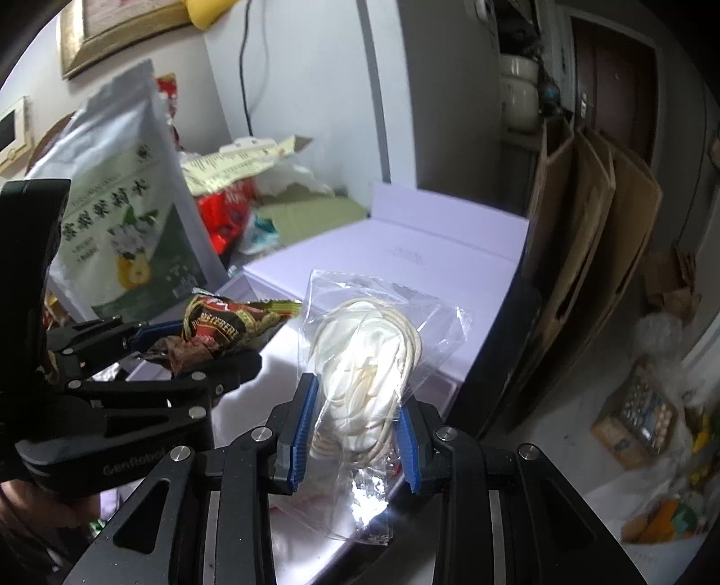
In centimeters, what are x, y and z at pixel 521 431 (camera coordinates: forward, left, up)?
(76.5, -57.8, -43.0)

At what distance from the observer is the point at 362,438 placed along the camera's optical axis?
0.322ft

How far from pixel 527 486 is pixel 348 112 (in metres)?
0.417

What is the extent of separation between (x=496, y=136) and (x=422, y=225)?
438 mm

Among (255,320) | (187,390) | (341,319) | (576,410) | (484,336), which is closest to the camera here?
(187,390)

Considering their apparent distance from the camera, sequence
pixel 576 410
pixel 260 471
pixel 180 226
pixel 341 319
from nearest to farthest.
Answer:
pixel 260 471, pixel 341 319, pixel 180 226, pixel 576 410

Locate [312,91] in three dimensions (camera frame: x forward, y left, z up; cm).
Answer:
(32.0, 6.2, 32.4)

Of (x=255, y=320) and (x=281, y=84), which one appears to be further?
(x=281, y=84)

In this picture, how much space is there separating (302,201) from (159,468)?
1.243 ft

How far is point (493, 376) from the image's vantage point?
21.2 cm

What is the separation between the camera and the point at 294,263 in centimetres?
26.4

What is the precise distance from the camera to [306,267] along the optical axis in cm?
25.8

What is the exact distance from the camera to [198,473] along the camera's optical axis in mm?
62

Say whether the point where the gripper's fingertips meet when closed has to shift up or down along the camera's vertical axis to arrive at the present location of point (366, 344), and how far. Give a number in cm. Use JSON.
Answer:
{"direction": "up", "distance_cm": 2.1}

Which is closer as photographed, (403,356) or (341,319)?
(403,356)

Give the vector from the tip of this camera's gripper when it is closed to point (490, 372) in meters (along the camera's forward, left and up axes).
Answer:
(0.085, -0.117, -0.020)

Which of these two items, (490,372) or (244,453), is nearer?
(244,453)

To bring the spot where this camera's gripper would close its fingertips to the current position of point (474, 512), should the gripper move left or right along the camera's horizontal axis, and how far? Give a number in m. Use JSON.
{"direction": "right", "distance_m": 0.026}

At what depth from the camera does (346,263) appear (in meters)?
0.266

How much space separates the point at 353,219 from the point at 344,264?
0.156 metres

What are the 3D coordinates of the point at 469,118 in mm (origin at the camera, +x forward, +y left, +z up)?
(375, -203, 332)

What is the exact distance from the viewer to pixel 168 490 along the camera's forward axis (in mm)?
48

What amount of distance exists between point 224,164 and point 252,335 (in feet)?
1.100

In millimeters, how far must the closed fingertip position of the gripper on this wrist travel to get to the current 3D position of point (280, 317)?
66

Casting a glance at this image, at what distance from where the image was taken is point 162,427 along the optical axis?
0.073m

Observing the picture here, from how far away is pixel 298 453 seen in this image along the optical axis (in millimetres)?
74

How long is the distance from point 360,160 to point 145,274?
31.9 cm
